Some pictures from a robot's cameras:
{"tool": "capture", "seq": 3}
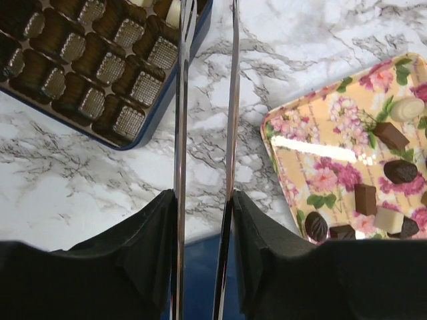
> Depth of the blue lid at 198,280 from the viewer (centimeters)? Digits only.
32.9
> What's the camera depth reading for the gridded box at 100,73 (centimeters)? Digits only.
29.1
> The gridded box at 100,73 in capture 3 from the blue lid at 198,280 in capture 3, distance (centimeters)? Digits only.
27.3
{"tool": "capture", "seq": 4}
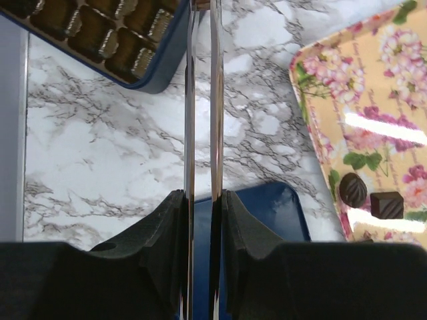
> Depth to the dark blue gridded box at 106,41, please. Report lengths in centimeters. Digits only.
28.7
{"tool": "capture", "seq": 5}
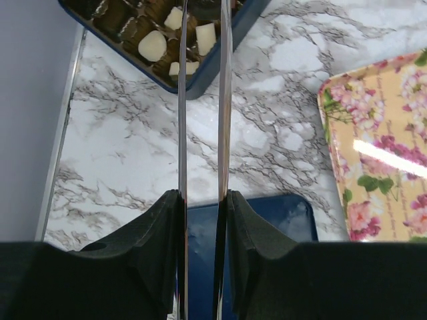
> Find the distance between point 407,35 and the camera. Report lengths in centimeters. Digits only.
27.9
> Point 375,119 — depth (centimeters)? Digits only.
28.9
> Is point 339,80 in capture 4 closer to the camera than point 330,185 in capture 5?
yes
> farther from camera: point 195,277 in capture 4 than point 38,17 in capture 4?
yes
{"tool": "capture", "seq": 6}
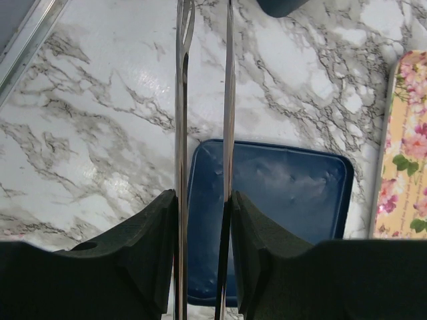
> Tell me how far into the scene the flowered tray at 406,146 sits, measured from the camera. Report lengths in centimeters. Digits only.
31.2
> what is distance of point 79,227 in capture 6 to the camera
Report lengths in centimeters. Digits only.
26.6
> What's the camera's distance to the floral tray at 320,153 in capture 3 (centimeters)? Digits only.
31.9
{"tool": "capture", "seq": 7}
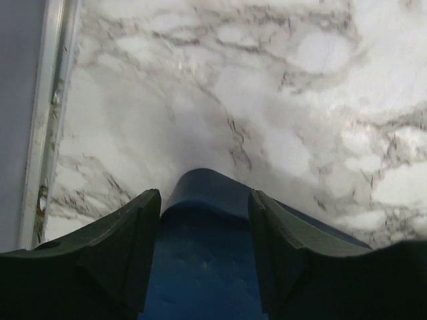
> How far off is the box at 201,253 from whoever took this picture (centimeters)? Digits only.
15.0
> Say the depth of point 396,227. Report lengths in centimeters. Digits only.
21.3
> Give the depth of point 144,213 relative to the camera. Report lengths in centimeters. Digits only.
11.6
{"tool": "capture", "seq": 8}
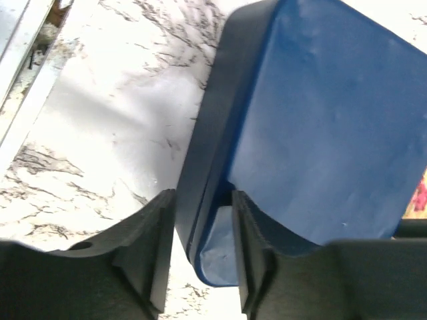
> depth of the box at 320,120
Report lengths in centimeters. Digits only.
16.1
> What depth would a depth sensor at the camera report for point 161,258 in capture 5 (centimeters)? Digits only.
8.2
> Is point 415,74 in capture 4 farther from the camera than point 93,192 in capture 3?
no
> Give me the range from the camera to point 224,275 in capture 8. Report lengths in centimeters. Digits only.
17.0
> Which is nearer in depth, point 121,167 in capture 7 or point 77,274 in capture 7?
point 77,274 in capture 7
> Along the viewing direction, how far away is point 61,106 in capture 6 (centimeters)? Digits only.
24.8
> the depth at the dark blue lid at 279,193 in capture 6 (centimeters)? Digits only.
29.6
